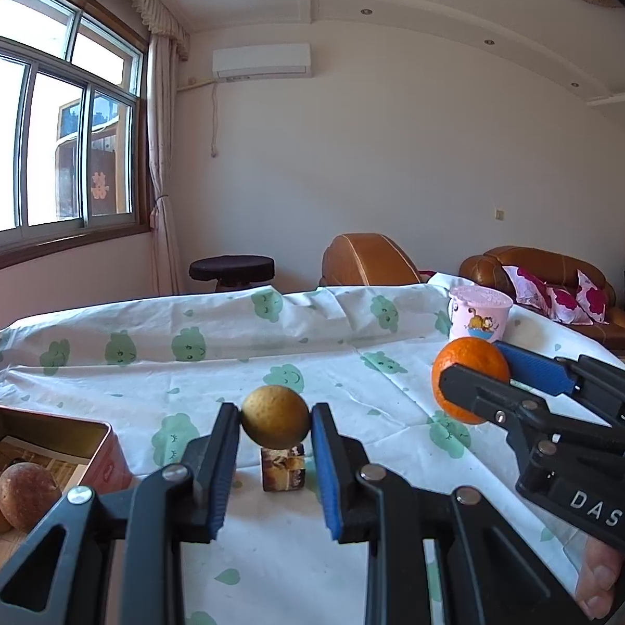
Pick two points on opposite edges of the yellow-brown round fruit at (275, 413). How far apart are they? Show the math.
Physical size ≈ 2.4 cm
Endpoints: (275, 385), (275, 448)
Size in pixels = 448 − 385 = 63 px
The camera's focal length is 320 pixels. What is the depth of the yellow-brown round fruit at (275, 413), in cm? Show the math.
Distance from the camera = focal length × physical size ÷ size in pixels = 320 × 2.4 ÷ 63 = 12.2 cm
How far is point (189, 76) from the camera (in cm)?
196.9
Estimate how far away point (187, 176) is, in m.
2.311
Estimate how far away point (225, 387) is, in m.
0.334
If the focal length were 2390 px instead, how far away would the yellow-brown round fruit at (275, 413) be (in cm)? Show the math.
Distance from the camera = focal length × physical size ÷ size in pixels = 2390 × 2.4 ÷ 63 = 91.0 cm
